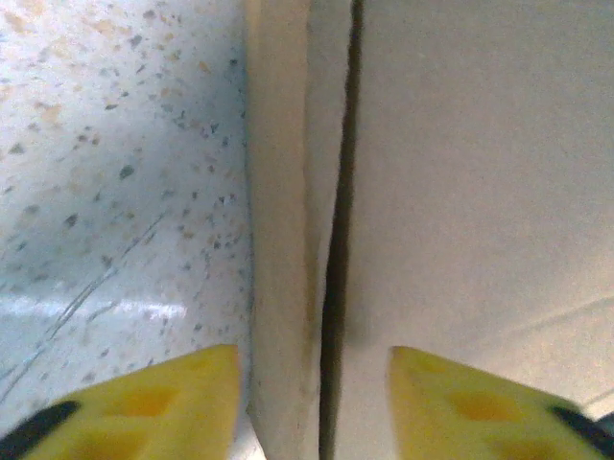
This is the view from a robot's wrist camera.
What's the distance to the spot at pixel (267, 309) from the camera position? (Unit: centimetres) 12.6 centimetres.
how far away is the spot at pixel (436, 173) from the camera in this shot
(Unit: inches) 5.2 inches.
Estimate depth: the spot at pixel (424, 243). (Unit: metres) 0.139 metres.
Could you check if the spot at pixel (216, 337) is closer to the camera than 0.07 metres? Nope.
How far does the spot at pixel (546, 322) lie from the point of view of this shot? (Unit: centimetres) 19.9 centimetres.
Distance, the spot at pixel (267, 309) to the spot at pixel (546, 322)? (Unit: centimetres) 16.2 centimetres.
